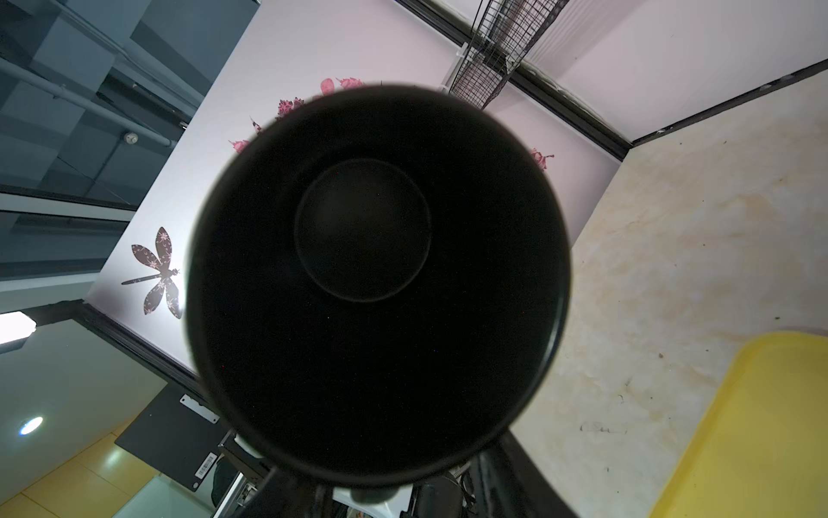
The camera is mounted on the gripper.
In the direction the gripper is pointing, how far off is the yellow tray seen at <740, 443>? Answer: 9.2 centimetres
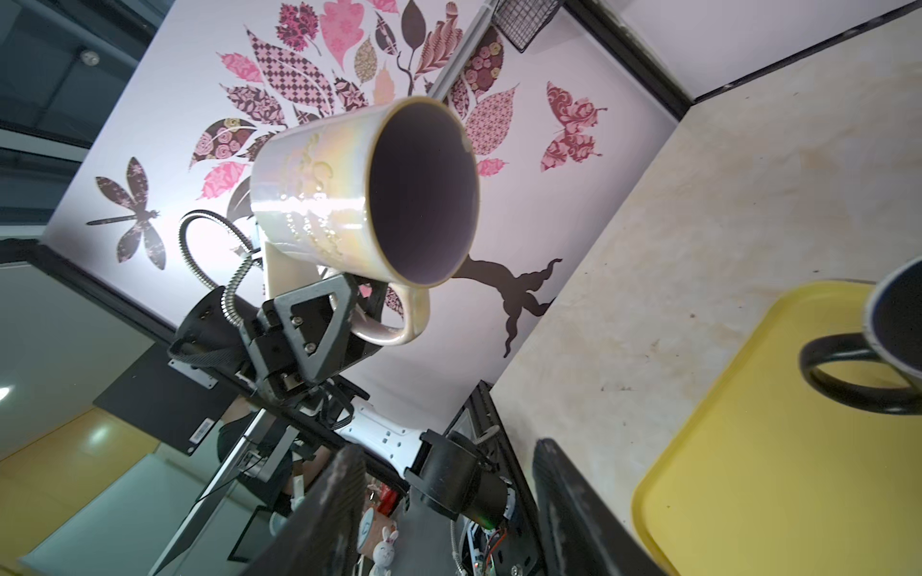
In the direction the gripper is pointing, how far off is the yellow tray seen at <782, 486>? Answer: 8.2 centimetres
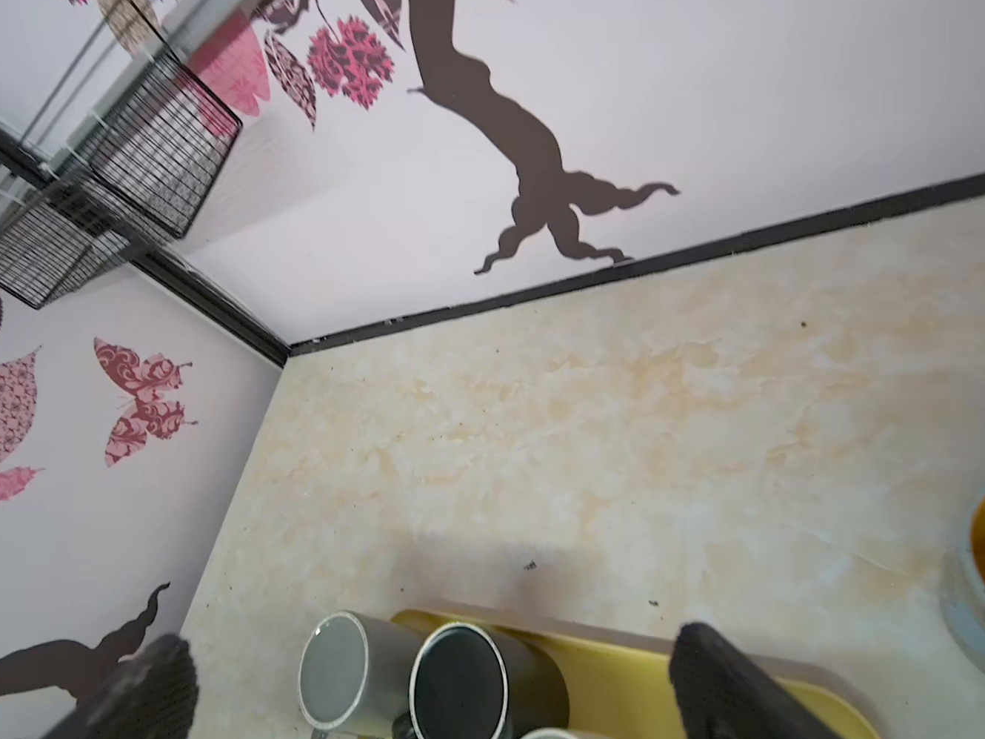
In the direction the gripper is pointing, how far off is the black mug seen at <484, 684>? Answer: 14.4 centimetres
